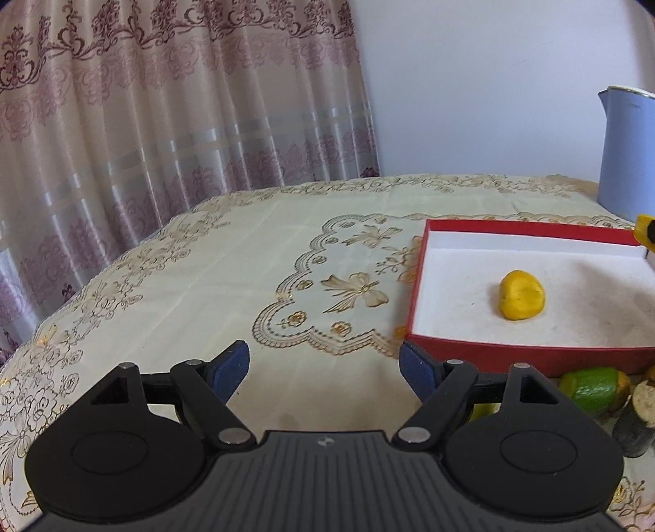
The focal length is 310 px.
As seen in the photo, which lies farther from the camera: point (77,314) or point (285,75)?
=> Point (285,75).
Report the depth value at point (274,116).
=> 93.9 cm.
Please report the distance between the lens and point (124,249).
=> 70.1 cm.
